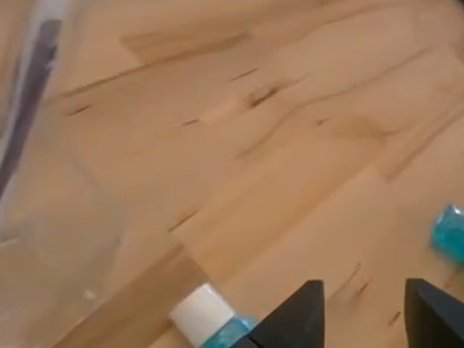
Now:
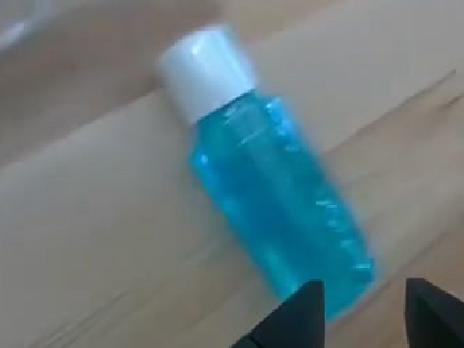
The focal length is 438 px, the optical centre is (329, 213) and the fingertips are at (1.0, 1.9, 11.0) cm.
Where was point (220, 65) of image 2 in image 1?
[211, 305]
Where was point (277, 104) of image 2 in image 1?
[251, 321]
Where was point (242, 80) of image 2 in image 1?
[227, 311]
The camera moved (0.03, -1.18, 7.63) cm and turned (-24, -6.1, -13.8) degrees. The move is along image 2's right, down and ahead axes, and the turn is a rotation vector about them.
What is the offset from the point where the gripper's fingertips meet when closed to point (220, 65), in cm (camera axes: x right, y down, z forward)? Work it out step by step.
Same point in image 1: (211, 305)
Lens distortion: small
Without the rotation = (211, 305) rotated by (24, 6.1, 13.8) degrees = (263, 95)
Disparity in x = 263 − 220 = 43 px
Pixels from centre = 263 − 329 = -66 px
Depth = (focal length × move right − pixels from centre × move ahead) / disparity = (438 × 0.03 − (-66) × 7.63) / 43 = (13.14 − (-503.58)) / 43 = 516.72 / 43 = 12.0 cm
Right of the camera = (x − centre x) × depth / focal length = (220 − 329) × 12.0 / 438 = -3.0 cm
Down from the camera = (y − centre y) × depth / focal length = (65 − 213) × 12.0 / 438 = -4.1 cm
From the fingertips = (right, down, depth) − fingertips = (-3.0, -4.1, 12.0) − (1.0, 1.9, 11.0) = (-4.0, -6.0, 1.0) cm
Would closing now pinch that exact spot? no
